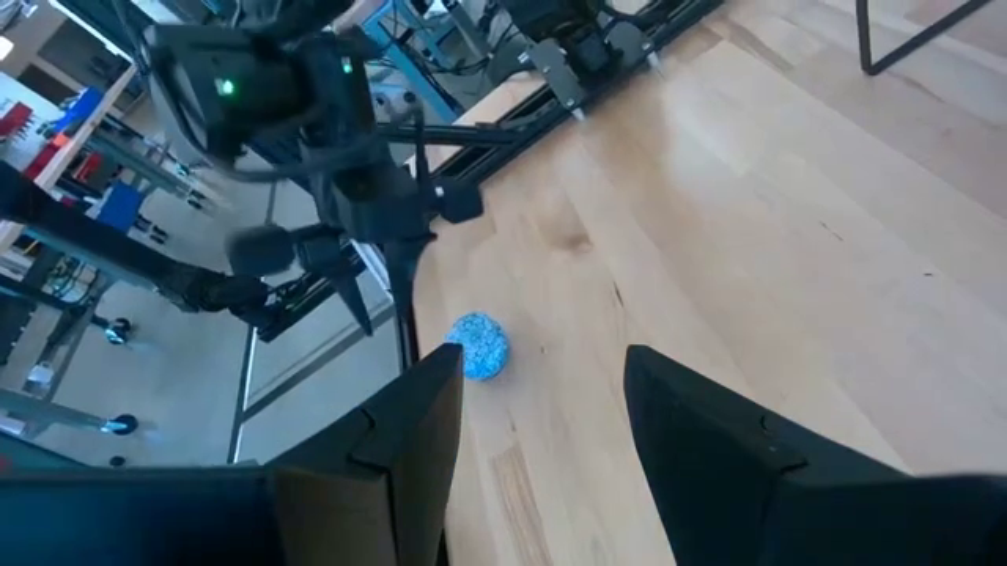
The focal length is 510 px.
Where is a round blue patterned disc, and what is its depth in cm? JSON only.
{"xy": [480, 348], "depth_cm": 48.5}
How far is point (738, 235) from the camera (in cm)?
42.9
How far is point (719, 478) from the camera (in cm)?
6.9
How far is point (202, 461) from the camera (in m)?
2.340
